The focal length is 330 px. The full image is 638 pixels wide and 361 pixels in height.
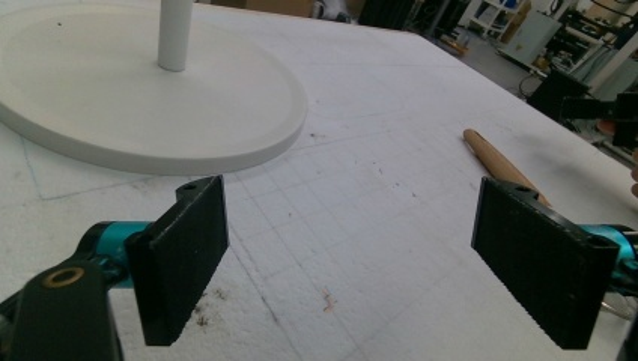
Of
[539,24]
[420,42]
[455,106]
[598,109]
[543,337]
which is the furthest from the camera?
[539,24]

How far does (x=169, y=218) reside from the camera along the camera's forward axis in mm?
70

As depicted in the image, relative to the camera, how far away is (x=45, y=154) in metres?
0.16

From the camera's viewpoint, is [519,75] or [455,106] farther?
[519,75]

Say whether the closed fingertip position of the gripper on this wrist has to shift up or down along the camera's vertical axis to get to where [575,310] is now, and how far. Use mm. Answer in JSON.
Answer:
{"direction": "down", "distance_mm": 19}

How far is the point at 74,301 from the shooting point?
0.05 meters

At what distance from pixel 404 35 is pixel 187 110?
54.6cm

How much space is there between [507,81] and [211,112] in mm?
4200

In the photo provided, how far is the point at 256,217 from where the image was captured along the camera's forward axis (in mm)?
178

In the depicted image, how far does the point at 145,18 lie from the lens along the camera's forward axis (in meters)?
0.28

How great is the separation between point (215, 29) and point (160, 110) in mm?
153

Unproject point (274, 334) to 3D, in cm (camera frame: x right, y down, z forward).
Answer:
(-1.9, 6.4, 13.5)

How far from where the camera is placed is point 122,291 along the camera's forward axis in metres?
0.11

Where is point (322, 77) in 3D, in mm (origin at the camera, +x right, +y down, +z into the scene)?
(4, -110, 349)

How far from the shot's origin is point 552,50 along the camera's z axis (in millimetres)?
4681

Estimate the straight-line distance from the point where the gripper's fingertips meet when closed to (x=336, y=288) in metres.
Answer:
0.07

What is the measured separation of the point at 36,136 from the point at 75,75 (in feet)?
0.18

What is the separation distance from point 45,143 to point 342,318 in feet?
0.56

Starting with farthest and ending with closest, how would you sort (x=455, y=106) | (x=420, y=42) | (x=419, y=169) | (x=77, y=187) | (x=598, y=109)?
(x=420, y=42)
(x=455, y=106)
(x=598, y=109)
(x=419, y=169)
(x=77, y=187)

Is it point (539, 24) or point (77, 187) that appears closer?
point (77, 187)

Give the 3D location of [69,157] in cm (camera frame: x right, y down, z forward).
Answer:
(-12.7, -1.2, 16.4)

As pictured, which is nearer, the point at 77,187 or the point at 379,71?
the point at 77,187

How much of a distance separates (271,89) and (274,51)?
0.11 meters

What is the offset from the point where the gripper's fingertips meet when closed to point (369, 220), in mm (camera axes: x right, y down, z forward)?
(22, 18, 94)

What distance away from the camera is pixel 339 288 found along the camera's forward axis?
0.535 feet

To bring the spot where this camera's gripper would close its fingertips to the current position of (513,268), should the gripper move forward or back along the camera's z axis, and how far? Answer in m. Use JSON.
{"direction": "back", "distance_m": 0.030}

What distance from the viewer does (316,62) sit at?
14.68 inches
